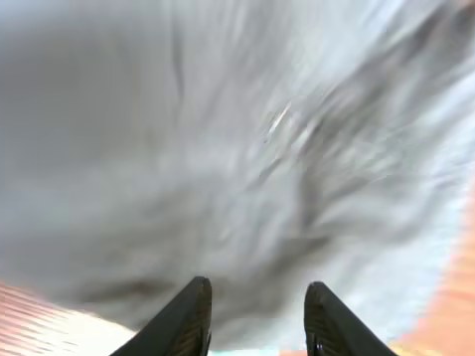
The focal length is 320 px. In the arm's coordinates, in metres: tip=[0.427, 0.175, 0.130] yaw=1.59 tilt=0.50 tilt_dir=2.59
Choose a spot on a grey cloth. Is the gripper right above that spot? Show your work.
Grey cloth: pixel (230, 140)
Spot straight below the gripper: (203, 219)
Error right in the image ≈ 0.018 m
Error up in the image ≈ 0.056 m
Image right, in the arm's axes = (cos(yaw), sin(yaw)) = (cos(1.59), sin(1.59)) = (-0.019, 1.000)
Image up, in the arm's axes = (-sin(yaw), cos(yaw)) = (-1.000, -0.019)
Move = error right × image right + error up × image up = 0.018 × (-0.019, 1.000) + 0.056 × (-1.000, -0.019) = (-0.056, 0.017) m
Goal = tip + move = (0.427, 0.175) + (-0.056, 0.017) = (0.371, 0.192) m
Distance to move = √((-0.056)² + 0.017²) = 0.059 m
Lined up (within 0.02 m)? 0.059 ≥ 0.02, so no
